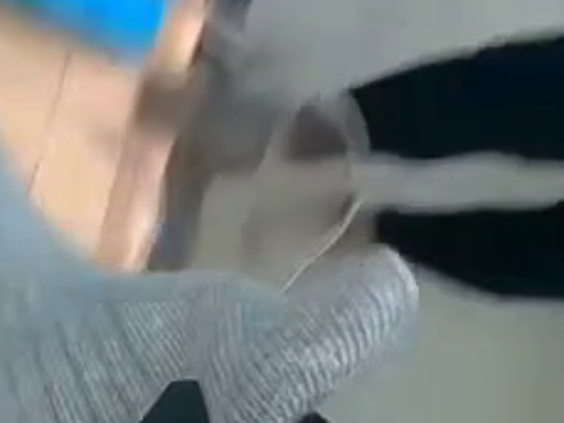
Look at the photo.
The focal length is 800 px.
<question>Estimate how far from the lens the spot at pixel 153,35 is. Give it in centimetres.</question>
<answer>33.7 centimetres</answer>
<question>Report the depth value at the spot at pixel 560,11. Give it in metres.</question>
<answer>1.822 metres</answer>
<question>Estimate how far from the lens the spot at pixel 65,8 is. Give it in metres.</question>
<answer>0.314 metres</answer>
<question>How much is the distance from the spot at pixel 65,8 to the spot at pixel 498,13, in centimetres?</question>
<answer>152.1 centimetres</answer>
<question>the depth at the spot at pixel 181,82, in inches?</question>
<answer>13.5 inches</answer>
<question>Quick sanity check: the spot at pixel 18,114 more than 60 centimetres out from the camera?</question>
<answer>No</answer>
